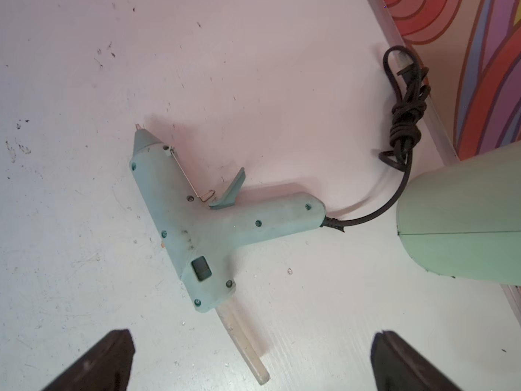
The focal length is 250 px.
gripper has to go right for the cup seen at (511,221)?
yes
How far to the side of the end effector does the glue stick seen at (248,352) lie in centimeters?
left: 0.9 cm
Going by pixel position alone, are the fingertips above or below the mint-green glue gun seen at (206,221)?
below
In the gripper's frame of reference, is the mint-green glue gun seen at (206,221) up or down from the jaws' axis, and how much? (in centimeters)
down: 2.3 cm
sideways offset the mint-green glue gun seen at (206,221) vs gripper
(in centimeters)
left: 4.6 cm
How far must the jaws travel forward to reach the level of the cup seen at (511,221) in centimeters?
7.3 cm
